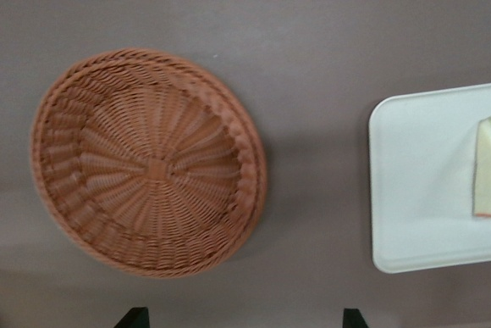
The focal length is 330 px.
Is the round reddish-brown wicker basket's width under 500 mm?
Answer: Yep.
